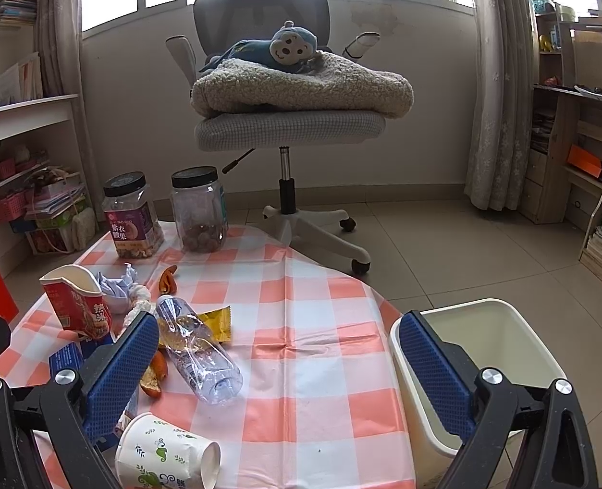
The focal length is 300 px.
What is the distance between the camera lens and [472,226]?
3.940 ft

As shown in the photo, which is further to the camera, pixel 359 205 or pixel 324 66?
pixel 359 205

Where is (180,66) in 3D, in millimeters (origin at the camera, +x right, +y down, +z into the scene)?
(-362, -545, 734)

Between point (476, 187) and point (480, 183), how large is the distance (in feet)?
0.12

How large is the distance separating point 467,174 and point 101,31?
2.04 metres

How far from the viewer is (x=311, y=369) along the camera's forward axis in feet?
1.08

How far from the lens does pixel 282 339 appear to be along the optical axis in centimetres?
37.0

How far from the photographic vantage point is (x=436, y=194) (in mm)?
1477

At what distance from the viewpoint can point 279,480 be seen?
0.676 ft

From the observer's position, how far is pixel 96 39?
3.159 ft

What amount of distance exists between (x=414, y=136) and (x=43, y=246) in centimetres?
199.5

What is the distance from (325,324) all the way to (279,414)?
149 millimetres

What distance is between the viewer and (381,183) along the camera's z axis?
1.46m

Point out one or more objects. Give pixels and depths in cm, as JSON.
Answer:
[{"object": "bin", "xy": [516, 318], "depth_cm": 35.8}, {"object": "tipped paper cup", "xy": [168, 455], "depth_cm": 18.1}]

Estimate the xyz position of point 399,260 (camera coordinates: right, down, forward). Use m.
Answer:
(0.347, 0.058, 1.003)

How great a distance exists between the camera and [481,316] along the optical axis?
399mm

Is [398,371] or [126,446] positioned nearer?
[126,446]

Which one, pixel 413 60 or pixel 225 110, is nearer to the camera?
pixel 225 110
